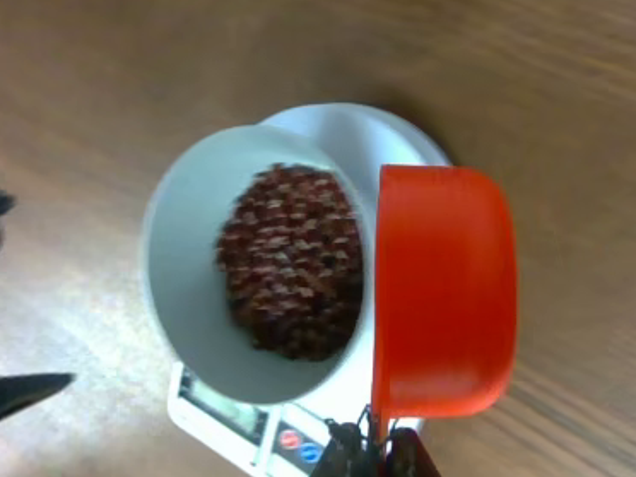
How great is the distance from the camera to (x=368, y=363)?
0.268 m

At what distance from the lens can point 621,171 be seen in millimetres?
239

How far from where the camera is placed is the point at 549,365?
0.846 ft

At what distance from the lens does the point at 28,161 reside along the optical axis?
452 millimetres

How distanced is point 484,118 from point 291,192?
0.103 meters

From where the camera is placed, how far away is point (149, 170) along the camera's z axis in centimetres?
38.7

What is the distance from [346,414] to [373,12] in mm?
216

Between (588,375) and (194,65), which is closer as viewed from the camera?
(588,375)

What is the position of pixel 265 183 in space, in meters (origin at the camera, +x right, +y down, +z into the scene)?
(-0.025, -0.027, 0.282)

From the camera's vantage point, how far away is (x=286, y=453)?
0.317 metres

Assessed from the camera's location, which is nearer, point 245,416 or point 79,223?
point 245,416

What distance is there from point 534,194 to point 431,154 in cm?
5.4

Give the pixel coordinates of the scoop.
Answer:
(440, 286)

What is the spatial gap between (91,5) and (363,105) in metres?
0.240

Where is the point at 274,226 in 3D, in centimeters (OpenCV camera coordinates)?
(-2.0, -0.6, 27.9)

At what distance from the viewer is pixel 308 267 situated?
0.880 feet

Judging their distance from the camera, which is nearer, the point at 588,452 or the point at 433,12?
the point at 588,452

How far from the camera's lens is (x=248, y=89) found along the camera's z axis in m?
0.344
